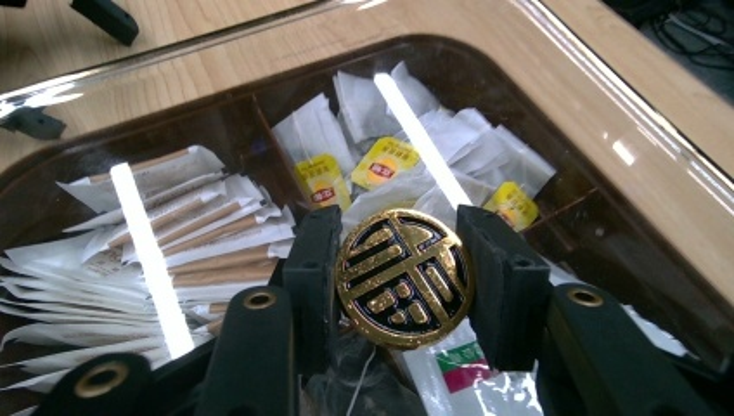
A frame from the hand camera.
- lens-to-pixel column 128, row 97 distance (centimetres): 25.8
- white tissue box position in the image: not in view
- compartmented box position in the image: column 560, row 236
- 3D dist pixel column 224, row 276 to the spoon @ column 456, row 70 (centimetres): no spoon in this image
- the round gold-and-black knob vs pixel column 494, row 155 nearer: round gold-and-black knob
